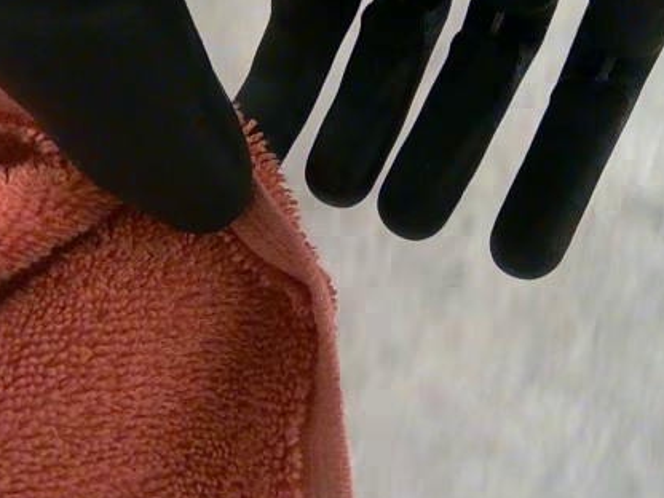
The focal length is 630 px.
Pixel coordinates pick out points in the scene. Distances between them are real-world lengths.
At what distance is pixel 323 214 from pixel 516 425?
29.8 cm

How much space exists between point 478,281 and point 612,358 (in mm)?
146

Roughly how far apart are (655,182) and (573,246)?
0.097 meters

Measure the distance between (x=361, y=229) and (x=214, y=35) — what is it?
307mm

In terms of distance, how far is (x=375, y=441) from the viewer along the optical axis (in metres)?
0.655

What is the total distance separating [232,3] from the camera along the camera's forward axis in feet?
2.518

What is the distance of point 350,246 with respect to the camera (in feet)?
2.253

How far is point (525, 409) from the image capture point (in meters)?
0.615

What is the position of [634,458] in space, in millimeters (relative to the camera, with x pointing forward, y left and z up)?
(583, -284, -197)

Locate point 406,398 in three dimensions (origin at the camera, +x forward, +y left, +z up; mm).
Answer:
(651, -77, -155)

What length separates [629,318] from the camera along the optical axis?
23.51 inches

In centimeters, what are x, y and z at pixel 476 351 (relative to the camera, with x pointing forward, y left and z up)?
(63.5, -14.6, -10.4)

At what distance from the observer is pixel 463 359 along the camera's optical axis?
25.12 inches

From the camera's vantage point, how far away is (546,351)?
2.020 ft

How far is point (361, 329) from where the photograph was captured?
673 mm

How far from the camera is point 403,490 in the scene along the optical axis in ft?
2.104

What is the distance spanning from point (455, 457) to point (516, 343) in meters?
0.130

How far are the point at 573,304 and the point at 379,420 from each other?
0.753ft
